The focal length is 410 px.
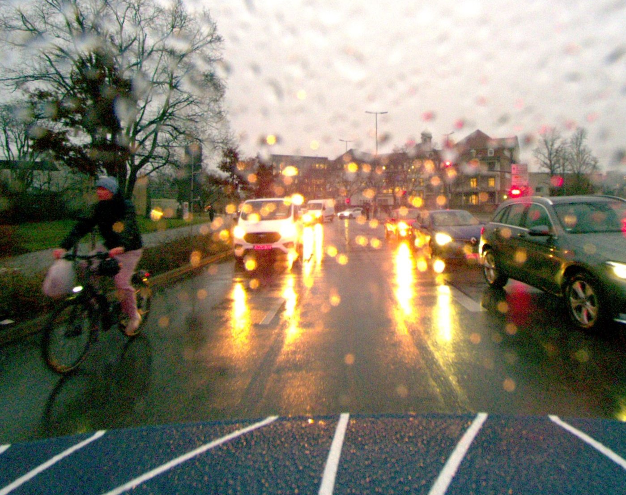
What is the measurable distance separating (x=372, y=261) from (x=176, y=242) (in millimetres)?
6266

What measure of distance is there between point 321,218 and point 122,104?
1362 inches

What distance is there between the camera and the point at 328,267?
11613mm

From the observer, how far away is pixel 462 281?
8727 millimetres

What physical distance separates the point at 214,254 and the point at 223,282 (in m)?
5.00

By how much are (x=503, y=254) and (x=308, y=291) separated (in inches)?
150

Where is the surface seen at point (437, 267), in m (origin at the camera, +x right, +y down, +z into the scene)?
(3.35, 0.53, 10.70)

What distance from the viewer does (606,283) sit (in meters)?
4.17

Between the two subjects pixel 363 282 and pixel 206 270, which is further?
pixel 206 270

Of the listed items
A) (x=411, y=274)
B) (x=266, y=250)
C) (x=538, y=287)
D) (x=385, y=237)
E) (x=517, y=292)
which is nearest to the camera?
(x=538, y=287)

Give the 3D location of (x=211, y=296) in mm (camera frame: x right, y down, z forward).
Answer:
(-1944, 939, 8351)

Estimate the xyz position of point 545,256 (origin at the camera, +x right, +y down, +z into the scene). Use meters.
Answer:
(3.17, 0.12, 5.31)

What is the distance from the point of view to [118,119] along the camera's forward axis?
7.93 meters

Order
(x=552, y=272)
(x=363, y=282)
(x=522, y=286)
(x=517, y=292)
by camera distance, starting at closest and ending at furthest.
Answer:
(x=552, y=272), (x=522, y=286), (x=517, y=292), (x=363, y=282)

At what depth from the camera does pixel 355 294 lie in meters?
8.01

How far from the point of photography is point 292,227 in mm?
12561

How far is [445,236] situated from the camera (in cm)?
1043

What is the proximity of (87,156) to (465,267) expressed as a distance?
880 centimetres

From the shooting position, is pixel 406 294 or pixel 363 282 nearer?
pixel 406 294

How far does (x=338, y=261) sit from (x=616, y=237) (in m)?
8.04

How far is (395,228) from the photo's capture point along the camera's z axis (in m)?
18.9

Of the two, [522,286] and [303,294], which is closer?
[522,286]

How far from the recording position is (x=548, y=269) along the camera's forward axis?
17.1ft
